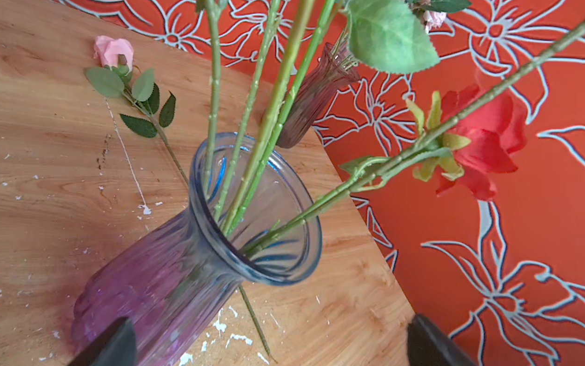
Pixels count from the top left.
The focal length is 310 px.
[INFO] distance from camera to the spot at pixel (517, 274): 0.68 m.
[INFO] the small pink rose near (112, 50) depth (from camera): 0.43 m.
[INFO] the spot at pixel (517, 274) → the red rose near (487, 145) length: 0.58 m.
[INFO] the spot at pixel (64, 123) depth value: 0.36 m.
[INFO] how much farther the spot at pixel (435, 34) is than the red rose near (487, 145): 0.54 m.
